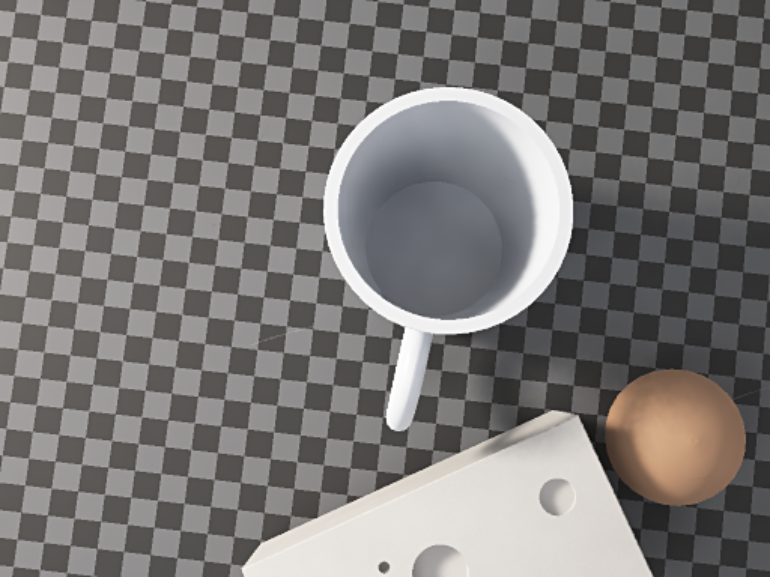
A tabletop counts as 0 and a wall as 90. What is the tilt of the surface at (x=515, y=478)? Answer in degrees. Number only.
0
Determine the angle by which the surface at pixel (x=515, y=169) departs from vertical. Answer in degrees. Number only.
4
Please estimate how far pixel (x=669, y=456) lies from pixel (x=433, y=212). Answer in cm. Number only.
14.6
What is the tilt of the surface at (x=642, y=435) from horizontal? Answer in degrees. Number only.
41
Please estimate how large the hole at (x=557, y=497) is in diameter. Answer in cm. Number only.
1.4
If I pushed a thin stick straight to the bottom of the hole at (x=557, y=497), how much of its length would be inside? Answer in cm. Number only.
0.4
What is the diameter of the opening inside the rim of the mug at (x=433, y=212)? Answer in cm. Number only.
7.7
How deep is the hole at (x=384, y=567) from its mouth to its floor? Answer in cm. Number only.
0.5
